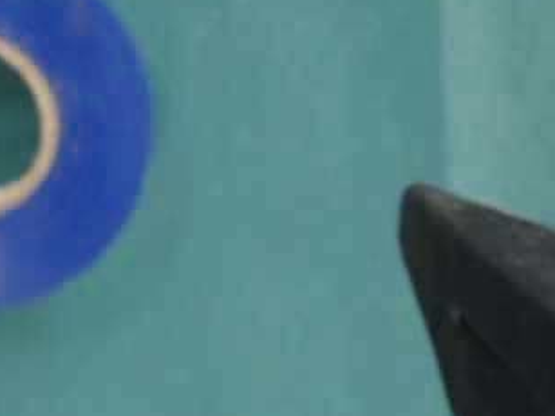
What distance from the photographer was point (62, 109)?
0.23 meters

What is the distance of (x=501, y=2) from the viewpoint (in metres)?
0.26

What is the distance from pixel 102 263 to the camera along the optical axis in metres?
0.26

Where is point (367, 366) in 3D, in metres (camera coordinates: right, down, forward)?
(0.020, 0.036, 0.265)

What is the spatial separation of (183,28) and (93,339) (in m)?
0.07

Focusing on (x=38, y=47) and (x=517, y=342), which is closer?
(x=517, y=342)

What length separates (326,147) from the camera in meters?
0.26

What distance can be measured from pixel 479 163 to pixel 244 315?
0.205 ft

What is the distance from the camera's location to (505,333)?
12.7cm

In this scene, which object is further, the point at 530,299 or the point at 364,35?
the point at 364,35

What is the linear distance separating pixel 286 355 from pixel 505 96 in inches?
2.98

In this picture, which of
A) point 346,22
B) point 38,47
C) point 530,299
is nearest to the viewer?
point 530,299

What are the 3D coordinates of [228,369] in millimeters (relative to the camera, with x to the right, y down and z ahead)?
(-11, 37, 262)

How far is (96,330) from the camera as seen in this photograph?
0.26 metres

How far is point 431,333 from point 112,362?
120 millimetres

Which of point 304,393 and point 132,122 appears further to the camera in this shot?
point 304,393

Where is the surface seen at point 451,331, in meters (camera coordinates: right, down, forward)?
(0.022, 0.016, 0.148)

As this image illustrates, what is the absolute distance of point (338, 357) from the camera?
10.39 inches

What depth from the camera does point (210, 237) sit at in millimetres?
258

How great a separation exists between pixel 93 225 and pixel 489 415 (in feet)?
0.39

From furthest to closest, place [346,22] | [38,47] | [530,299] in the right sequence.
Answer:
1. [346,22]
2. [38,47]
3. [530,299]

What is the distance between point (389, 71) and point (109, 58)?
6.4cm

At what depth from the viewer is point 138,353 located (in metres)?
0.26
